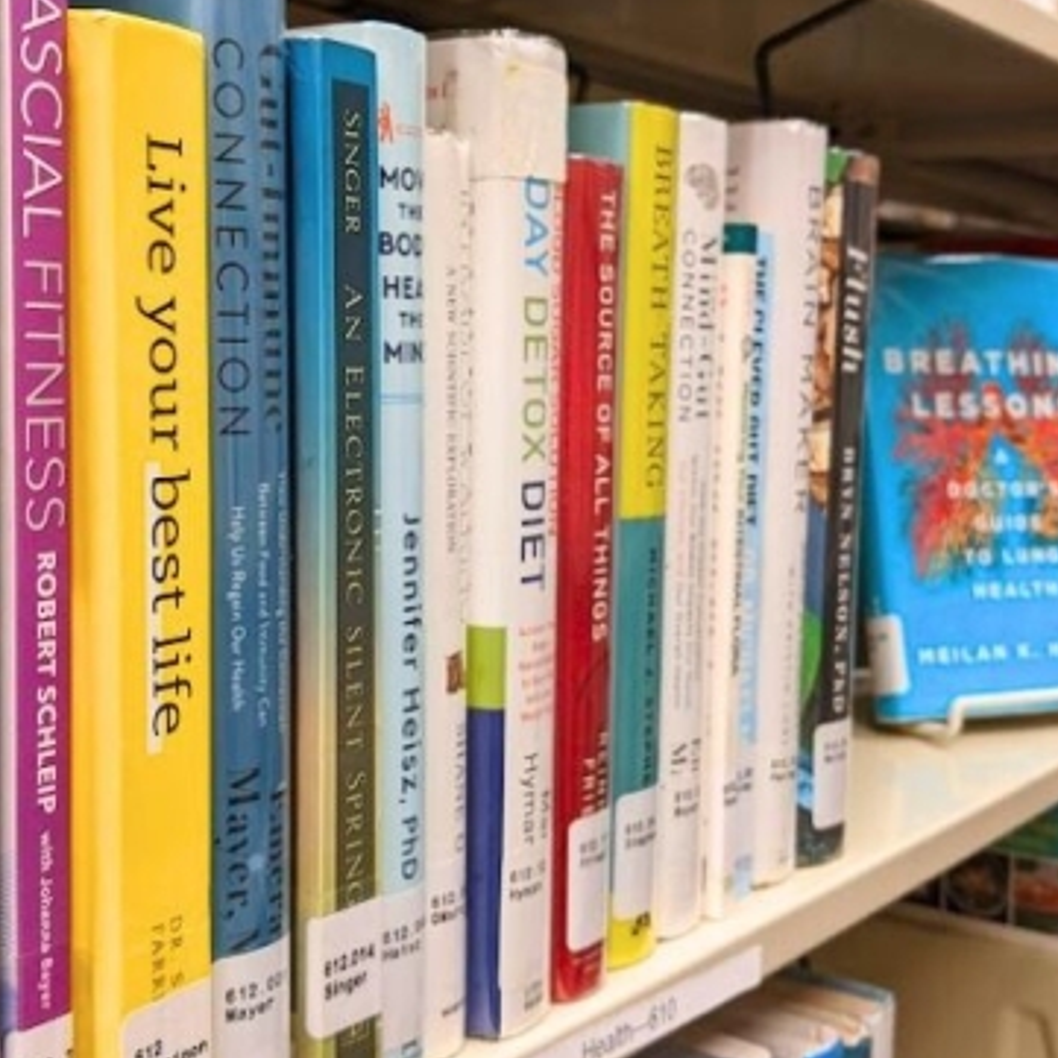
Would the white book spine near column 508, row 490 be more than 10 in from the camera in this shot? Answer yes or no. Yes.
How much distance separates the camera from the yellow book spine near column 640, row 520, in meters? About 0.679 m.
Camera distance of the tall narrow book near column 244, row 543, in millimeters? About 550 mm.
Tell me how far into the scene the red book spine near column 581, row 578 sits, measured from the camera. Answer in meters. About 0.658 m.
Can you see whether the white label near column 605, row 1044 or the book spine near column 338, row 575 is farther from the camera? The white label.
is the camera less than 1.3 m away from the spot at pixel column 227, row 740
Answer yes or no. Yes.
